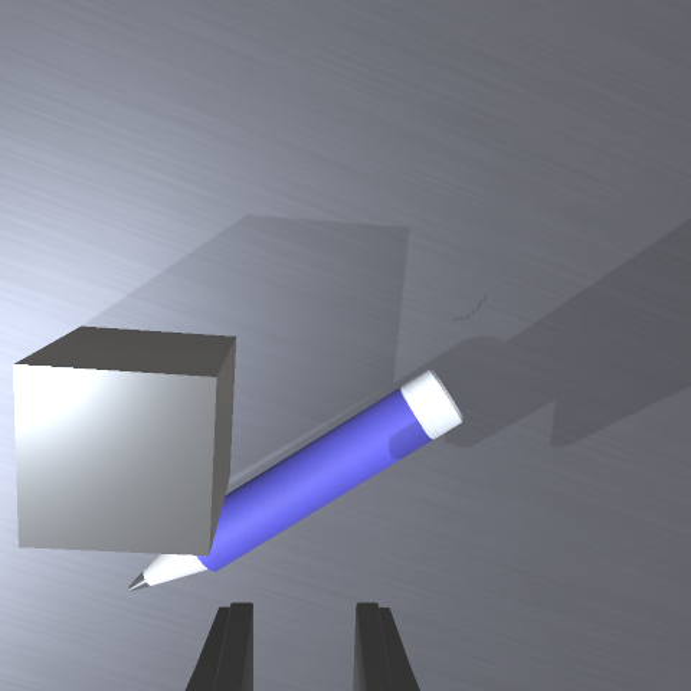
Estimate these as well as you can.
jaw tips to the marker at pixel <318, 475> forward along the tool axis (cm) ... 3.8
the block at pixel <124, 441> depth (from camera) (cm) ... 14.4
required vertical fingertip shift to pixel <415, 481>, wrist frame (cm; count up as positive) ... 1.4
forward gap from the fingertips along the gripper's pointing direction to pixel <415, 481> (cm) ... 5.6
